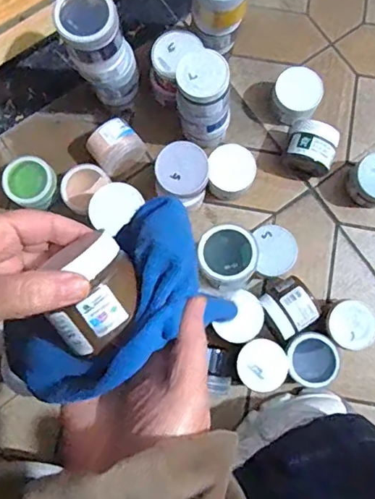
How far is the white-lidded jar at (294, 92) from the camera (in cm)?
64.3
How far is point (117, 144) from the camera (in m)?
0.608
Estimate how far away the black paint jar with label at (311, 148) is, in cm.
63.1
